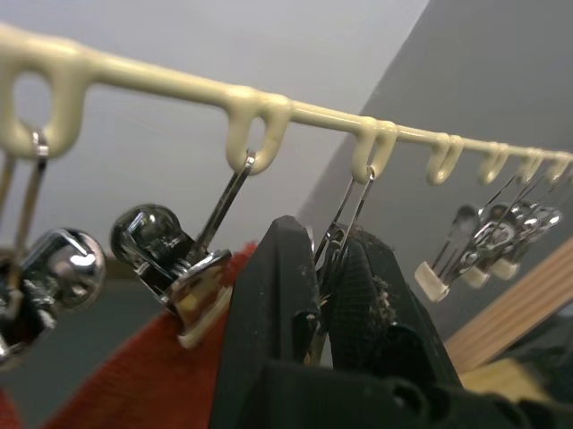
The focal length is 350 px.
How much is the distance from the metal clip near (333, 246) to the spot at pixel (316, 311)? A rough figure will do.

3 centimetres

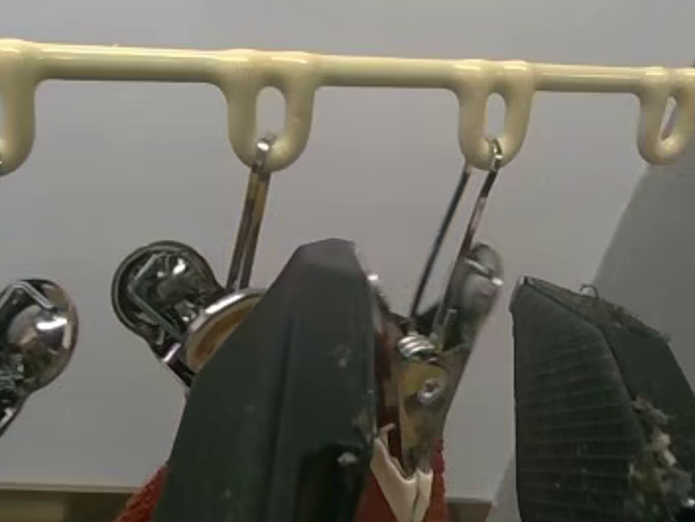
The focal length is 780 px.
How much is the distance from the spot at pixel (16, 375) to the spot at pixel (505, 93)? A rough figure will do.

10 centimetres

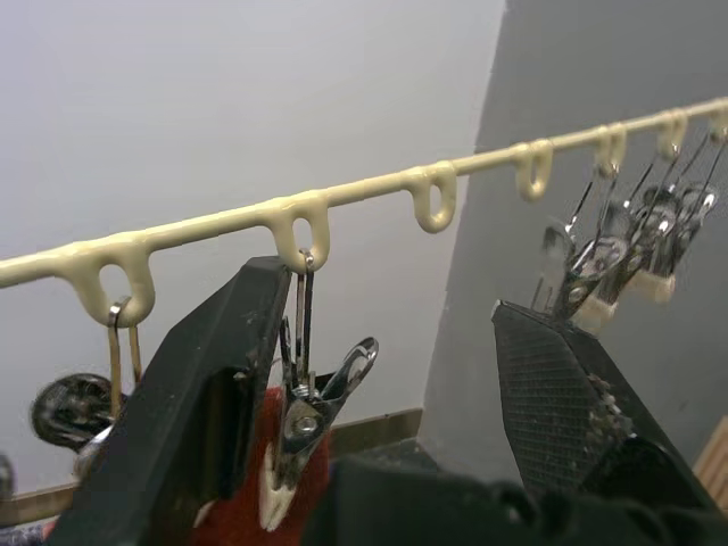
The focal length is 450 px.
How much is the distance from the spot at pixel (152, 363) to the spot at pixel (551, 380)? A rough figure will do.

7 centimetres

